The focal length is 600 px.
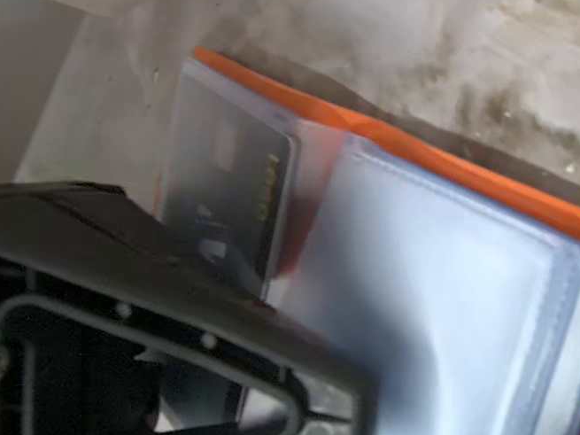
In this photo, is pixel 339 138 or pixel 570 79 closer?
pixel 570 79

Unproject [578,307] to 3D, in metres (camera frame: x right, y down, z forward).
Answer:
(0.049, 0.015, 0.093)

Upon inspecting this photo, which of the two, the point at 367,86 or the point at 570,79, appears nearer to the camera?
the point at 570,79

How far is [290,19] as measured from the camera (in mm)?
162

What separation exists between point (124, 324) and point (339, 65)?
0.071 meters

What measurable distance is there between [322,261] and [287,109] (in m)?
0.036

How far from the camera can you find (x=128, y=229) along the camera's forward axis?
0.467 ft

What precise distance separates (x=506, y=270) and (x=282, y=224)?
0.209ft

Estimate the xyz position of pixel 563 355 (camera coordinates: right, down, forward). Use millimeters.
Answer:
(47, 23, 95)

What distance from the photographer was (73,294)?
4.87 inches

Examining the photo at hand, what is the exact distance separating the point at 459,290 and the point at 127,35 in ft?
0.508

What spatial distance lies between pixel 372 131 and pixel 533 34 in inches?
1.70

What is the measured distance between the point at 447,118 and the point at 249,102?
0.186 ft

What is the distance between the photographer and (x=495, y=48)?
114 millimetres

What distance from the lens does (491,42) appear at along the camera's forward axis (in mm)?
115

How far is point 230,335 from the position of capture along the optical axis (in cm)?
11.9

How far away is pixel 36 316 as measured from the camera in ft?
0.422

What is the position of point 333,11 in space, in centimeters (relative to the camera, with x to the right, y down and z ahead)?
(1.1, -4.8, 15.0)

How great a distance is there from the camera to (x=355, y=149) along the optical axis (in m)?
0.136

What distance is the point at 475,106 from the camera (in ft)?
0.388
